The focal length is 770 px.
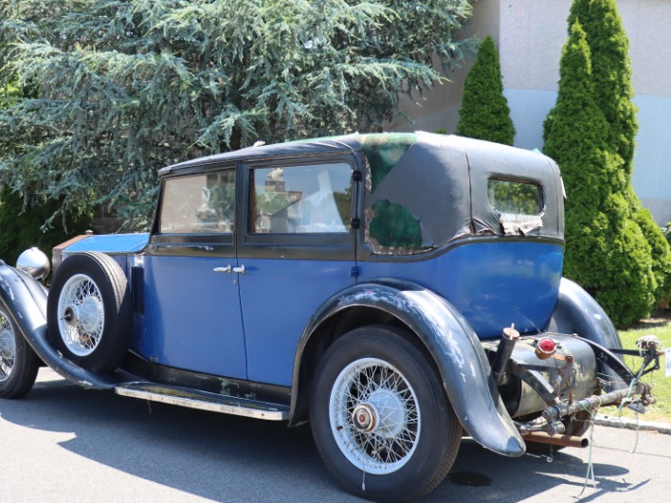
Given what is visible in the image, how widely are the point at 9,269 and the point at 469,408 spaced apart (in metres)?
4.60

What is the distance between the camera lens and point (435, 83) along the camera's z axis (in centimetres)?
1327

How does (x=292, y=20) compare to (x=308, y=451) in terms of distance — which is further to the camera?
(x=292, y=20)

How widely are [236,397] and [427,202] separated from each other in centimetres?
189

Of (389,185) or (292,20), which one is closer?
(389,185)

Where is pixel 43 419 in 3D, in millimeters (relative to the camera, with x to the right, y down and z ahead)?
(-2310, 1326, 5984)

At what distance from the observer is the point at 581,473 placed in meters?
4.97

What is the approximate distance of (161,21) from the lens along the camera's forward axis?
10.3 m

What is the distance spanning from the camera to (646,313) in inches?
394

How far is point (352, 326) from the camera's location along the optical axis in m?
4.68

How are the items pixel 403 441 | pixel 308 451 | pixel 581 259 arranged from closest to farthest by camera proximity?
1. pixel 403 441
2. pixel 308 451
3. pixel 581 259

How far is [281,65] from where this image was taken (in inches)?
413

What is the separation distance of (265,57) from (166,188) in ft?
16.5

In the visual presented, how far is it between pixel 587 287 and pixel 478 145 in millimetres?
5789

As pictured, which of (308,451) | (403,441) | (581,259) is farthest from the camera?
(581,259)

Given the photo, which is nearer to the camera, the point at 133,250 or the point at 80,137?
the point at 133,250

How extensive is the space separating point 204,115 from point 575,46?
5296mm

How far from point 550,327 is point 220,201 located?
245cm

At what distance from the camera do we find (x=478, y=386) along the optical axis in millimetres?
4021

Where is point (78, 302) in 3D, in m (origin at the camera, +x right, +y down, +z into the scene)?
(-2.04, 0.41, 6.03)

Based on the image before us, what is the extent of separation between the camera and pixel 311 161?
4.91 m

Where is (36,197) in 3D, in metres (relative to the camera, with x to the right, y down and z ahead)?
(-5.60, -1.01, 14.18)

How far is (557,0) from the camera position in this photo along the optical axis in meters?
12.0
